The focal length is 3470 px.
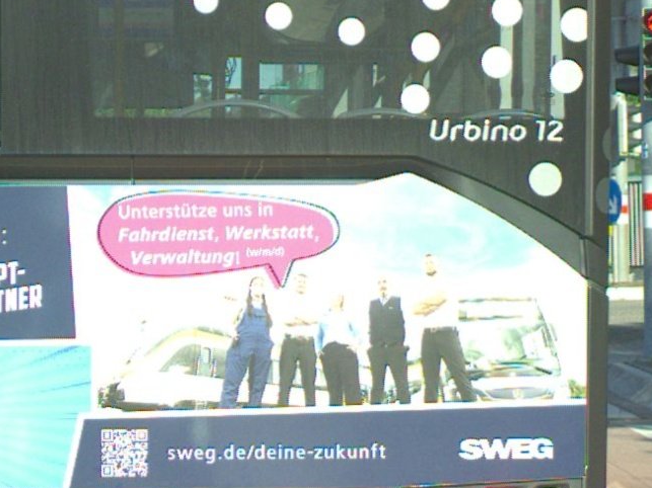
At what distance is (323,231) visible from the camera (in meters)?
9.09

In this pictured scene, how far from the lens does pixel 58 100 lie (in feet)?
29.6

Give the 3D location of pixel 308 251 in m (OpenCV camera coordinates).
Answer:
(-0.05, 0.02, 9.05)

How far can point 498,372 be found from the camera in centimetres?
913

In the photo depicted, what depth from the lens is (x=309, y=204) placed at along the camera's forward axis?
9.08 m

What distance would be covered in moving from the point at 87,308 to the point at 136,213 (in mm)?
279

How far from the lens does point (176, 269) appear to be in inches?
371

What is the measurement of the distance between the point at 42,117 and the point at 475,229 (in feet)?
3.82

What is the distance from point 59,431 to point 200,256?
0.65 metres

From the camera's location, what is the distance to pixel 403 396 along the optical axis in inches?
358

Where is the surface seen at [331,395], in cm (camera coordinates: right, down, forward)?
(1, 39, 906)

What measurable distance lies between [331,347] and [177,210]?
1.92ft

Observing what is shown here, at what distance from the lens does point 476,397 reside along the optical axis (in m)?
9.13

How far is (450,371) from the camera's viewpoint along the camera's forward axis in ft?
30.0

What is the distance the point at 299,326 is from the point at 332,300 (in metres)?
0.12

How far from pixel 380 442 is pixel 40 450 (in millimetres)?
890

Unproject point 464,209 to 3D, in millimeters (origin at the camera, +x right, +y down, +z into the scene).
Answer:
(364, -92, 9141)

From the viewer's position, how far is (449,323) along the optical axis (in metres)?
9.08
